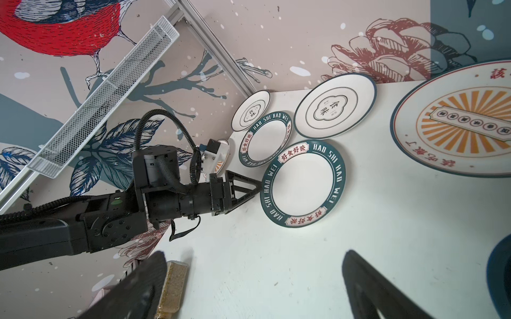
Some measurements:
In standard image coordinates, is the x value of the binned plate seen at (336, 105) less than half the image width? No
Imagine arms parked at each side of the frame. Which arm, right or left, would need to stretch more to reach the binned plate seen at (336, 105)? Left
